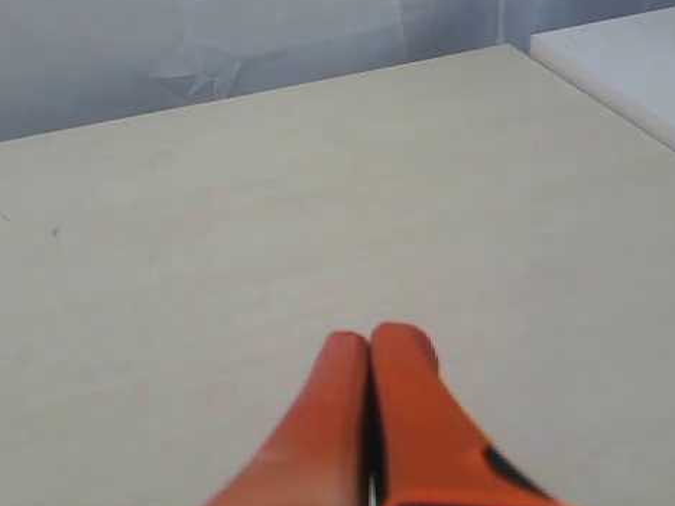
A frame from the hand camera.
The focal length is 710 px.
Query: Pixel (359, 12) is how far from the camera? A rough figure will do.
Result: By my estimate, pixel (359, 12) is 0.72 meters from the camera.
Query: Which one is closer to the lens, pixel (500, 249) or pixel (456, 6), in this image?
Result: Comparing pixel (500, 249) with pixel (456, 6), the nearer to the camera is pixel (500, 249).
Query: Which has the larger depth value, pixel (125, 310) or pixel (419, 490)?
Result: Depth comparison of pixel (125, 310) and pixel (419, 490): the farther is pixel (125, 310).
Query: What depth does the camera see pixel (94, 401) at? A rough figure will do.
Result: Seen from the camera, pixel (94, 401) lies at a depth of 0.38 meters.
